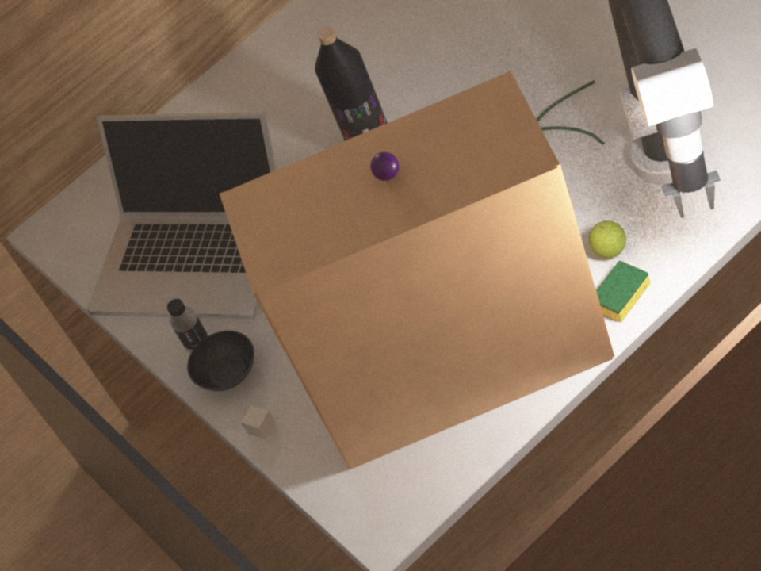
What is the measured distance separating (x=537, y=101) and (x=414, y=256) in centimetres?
81.9

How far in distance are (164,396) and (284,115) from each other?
2.839 feet

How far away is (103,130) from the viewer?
10.850ft

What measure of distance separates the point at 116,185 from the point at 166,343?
361 mm

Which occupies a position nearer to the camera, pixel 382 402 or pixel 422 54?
pixel 382 402

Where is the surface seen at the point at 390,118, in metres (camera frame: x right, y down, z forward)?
(0.019, -0.320, 3.373)

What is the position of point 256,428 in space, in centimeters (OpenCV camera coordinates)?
(-21.0, 24.2, 297.9)

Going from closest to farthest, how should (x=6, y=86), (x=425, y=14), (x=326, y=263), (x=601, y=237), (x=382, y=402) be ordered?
(x=326, y=263) → (x=382, y=402) → (x=601, y=237) → (x=6, y=86) → (x=425, y=14)

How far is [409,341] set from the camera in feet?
8.921

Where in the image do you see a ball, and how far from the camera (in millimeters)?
(384, 166), 2570 millimeters

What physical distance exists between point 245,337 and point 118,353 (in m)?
0.818

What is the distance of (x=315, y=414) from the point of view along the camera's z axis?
9.861 feet

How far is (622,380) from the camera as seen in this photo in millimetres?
3724

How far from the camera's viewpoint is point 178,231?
332.7 centimetres

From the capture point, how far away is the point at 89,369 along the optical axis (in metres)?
4.132

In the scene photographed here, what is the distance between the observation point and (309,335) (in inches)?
103.90

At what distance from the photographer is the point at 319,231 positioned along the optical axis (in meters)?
2.579

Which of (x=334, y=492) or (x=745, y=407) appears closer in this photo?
(x=745, y=407)
